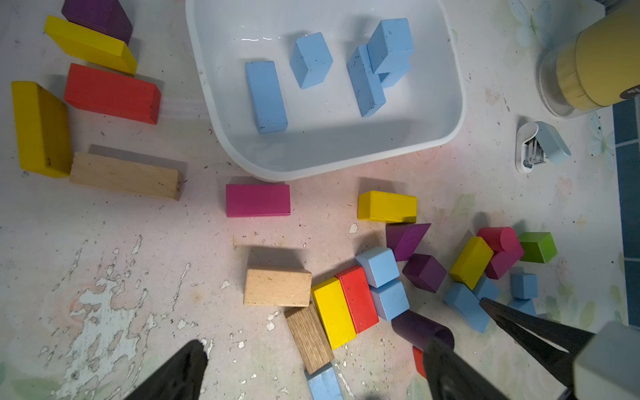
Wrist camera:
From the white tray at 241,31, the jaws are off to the right as seen in the photo.
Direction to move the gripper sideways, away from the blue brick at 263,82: right.
